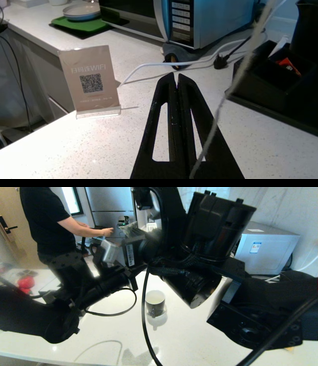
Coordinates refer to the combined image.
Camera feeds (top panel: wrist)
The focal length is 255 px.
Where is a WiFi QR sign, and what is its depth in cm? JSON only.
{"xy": [90, 81], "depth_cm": 54.4}
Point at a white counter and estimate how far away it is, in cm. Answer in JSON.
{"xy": [21, 175], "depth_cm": 44.9}
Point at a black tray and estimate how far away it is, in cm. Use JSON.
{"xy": [294, 116], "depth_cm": 50.0}
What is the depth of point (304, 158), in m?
0.436
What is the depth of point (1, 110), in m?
1.617
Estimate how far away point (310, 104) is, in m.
0.537
